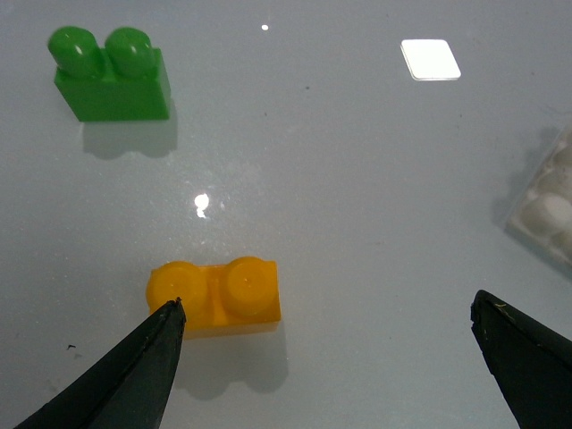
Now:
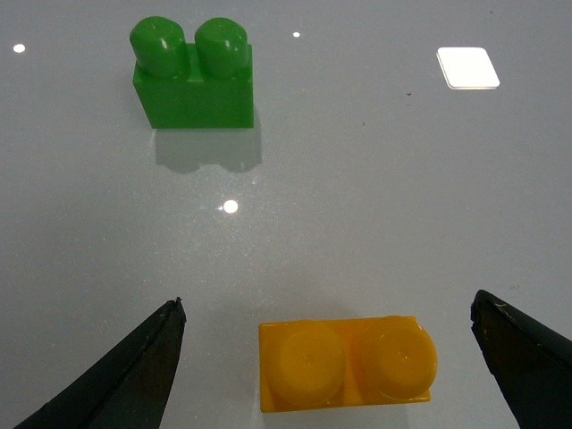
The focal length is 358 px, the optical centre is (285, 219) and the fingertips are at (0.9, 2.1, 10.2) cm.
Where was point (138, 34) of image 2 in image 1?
[54, 42]
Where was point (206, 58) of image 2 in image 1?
[117, 61]
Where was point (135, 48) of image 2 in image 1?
[53, 54]
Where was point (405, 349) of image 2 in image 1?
[249, 278]
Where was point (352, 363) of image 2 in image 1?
[219, 293]
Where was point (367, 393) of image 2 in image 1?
[231, 315]
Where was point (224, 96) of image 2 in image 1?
[137, 93]
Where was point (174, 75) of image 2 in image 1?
[92, 75]
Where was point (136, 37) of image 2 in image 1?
[52, 45]
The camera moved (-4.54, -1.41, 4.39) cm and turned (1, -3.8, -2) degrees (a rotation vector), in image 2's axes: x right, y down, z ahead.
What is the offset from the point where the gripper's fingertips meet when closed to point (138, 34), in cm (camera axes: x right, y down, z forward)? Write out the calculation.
Match in image 1: (54, 42)
Lens distortion: small
With the camera's turn undone = (54, 42) rotated by (-1, 3.8, 2) degrees = (94, 49)
Disparity in x = 94 - 138 = -44 px
Pixels from centre = 94 - 285 = -191 px
Depth = (focal length * move right - pixels from centre * move ahead) / disparity = (358 * (-4.54) - (-191) * 4.39) / (-44) = (-1625.32 - (-838.49)) / (-44) = -786.83 / (-44) = 17.9 cm
Right of the camera = (x - centre x) * depth / focal length = (138 - 285) * 17.9 / 358 = -7.3 cm
Down from the camera = (y - centre y) * depth / focal length = (34 - 219) * 17.9 / 358 = -9.2 cm
From the fingertips = (right, down, depth) - fingertips = (-7.3, -9.2, 17.9) - (0.9, 2.1, 10.2) = (-8.2, -11.3, 7.7) cm
Would closing now pinch that exact spot? no
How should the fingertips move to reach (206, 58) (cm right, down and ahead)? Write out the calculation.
Match in image 1: (117, 61)
Lens distortion: small
With the camera's turn undone = (117, 61) rotated by (-1, 3.8, 2) degrees = (151, 67)
Disparity in x = 151 - 206 = -55 px
Pixels from centre = 151 - 285 = -134 px
Depth = (focal length * move right - pixels from centre * move ahead) / disparity = (358 * (-4.54) - (-134) * 4.39) / (-55) = (-1625.32 - (-588.26)) / (-55) = -1037.06 / (-55) = 18.9 cm
Right of the camera = (x - centre x) * depth / focal length = (206 - 285) * 18.9 / 358 = -4.2 cm
Down from the camera = (y - centre y) * depth / focal length = (58 - 219) * 18.9 / 358 = -8.5 cm
From the fingertips = (right, down, depth) - fingertips = (-4.2, -8.5, 18.9) - (0.9, 2.1, 10.2) = (-5.1, -10.6, 8.7) cm
Would closing now pinch that exact spot? no
